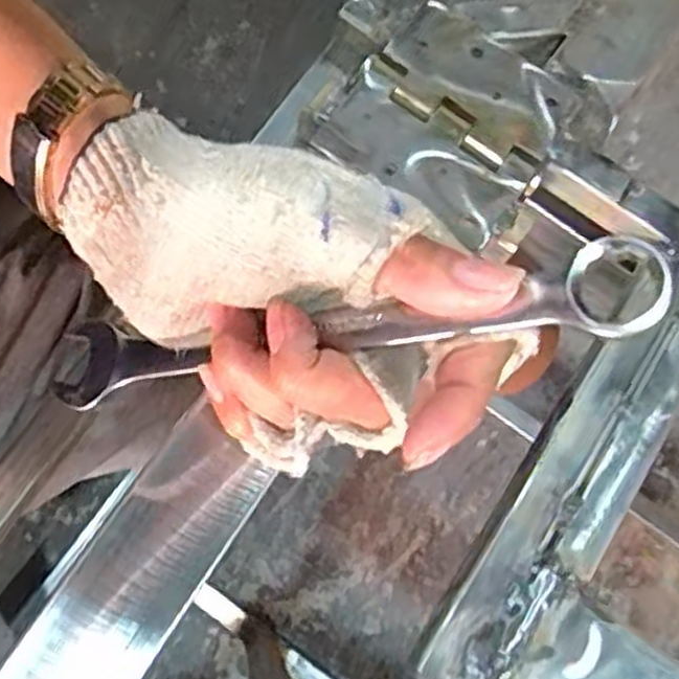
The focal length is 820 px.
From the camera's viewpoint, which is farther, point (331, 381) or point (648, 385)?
point (648, 385)

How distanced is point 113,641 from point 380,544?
1.511 feet

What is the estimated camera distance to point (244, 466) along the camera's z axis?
0.943 ft

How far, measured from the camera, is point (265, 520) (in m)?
0.69

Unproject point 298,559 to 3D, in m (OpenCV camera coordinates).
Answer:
(-0.035, 0.185, 0.693)

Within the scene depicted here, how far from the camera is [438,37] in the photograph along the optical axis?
0.35 metres

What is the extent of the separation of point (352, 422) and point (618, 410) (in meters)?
0.13

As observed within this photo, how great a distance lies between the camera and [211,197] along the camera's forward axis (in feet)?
0.74

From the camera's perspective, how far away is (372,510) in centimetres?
71.2

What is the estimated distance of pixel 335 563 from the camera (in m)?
0.70

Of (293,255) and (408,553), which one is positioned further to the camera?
(408,553)

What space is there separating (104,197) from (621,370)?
0.675 ft

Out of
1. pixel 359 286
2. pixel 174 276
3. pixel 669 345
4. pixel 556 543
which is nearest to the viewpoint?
pixel 359 286

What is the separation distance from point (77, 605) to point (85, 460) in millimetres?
187

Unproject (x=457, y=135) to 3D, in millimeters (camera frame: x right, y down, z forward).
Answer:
(49, -85, 340)

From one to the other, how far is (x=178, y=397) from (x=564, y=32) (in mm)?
258

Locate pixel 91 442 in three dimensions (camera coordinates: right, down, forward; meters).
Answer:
(-0.133, 0.055, 0.434)

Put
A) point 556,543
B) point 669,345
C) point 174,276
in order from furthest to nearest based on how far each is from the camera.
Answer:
point 669,345 → point 556,543 → point 174,276

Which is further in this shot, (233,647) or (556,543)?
(233,647)

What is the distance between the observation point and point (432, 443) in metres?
0.22

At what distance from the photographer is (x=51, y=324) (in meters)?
0.40

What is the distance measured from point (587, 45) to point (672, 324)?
0.13 metres

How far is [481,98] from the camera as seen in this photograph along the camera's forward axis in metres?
0.34
